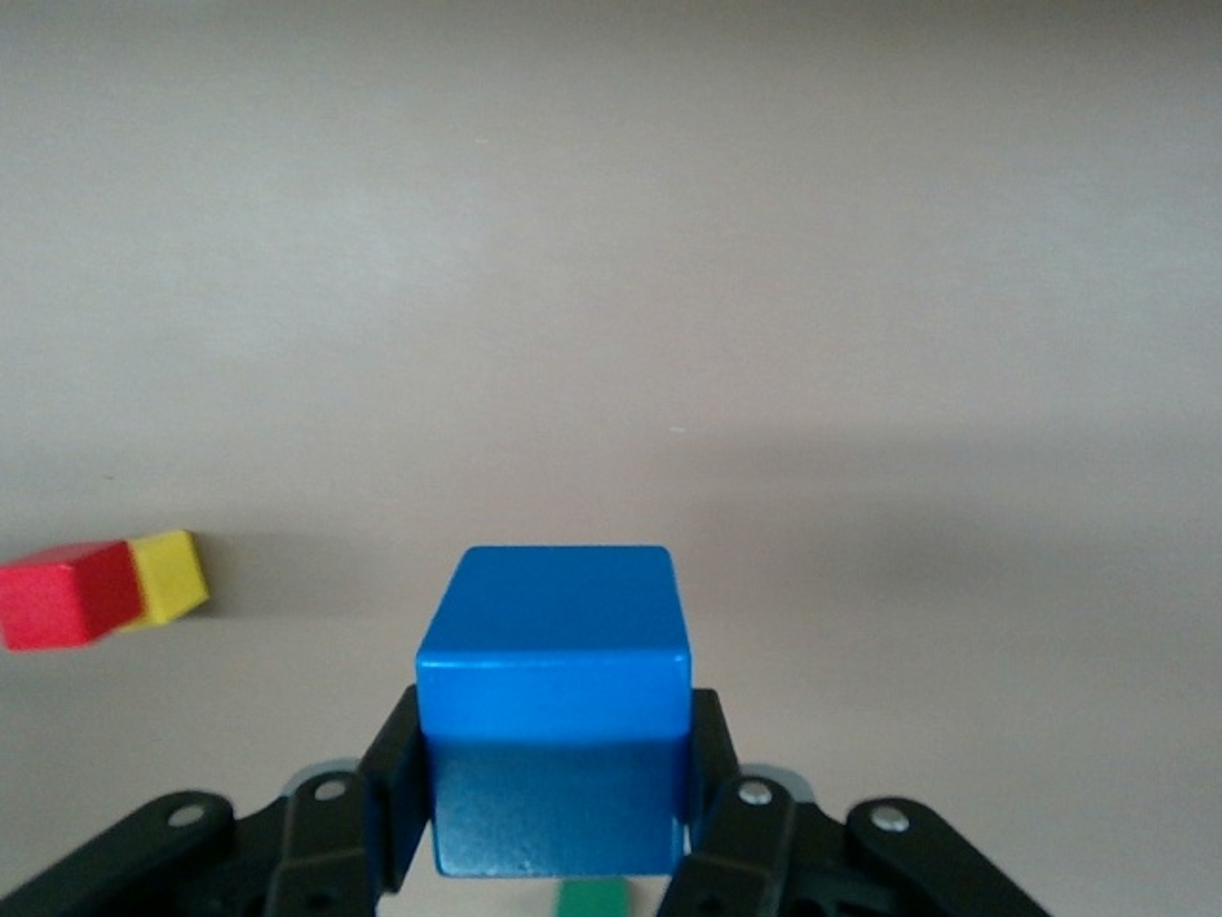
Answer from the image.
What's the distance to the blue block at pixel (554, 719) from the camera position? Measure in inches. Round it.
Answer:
5
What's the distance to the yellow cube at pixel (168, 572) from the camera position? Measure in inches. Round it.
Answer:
19
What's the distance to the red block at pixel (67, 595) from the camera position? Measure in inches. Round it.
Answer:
16
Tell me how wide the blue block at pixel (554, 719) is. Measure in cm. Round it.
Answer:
5
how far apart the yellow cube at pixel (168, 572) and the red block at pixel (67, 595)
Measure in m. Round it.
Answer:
0.07
